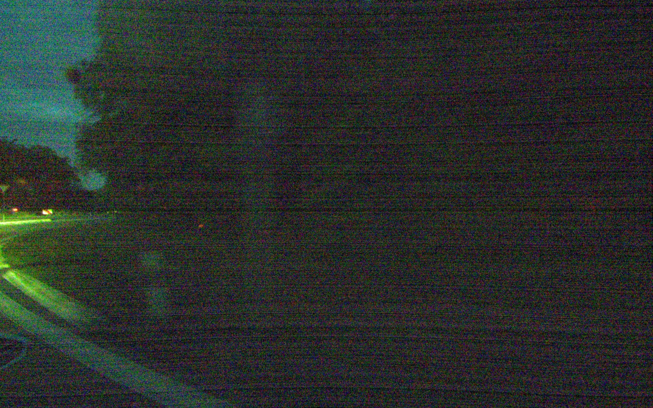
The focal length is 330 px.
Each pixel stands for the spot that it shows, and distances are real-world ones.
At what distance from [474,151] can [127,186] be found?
14.7 meters

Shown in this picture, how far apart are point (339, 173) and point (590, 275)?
4262 mm

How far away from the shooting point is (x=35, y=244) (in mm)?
13360

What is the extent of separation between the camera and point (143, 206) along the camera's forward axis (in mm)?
13804

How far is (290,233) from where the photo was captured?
307 inches

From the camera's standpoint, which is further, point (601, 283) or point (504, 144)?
point (504, 144)

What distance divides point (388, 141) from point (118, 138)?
11589 mm

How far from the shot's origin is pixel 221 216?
981 centimetres

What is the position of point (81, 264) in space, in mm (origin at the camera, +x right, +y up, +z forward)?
(-6668, -1409, 9056)

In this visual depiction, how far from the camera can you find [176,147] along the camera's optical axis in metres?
10.9

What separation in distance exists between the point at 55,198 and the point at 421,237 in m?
76.8

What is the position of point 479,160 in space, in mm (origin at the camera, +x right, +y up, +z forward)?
(2554, 803, 5597)

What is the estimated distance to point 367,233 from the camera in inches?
262

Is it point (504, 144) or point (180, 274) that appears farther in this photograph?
point (180, 274)

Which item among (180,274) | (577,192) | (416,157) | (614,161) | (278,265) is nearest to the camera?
(614,161)

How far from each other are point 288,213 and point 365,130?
2.54 metres

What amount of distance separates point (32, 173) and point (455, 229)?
76.3 metres

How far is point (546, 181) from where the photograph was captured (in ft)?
17.5

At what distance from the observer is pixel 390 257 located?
627 centimetres

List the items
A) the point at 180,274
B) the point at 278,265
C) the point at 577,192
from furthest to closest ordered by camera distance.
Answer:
the point at 180,274
the point at 278,265
the point at 577,192

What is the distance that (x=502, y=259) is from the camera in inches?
225

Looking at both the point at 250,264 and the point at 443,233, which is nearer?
the point at 443,233

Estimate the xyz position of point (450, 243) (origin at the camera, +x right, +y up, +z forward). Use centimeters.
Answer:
(229, -60, 616)
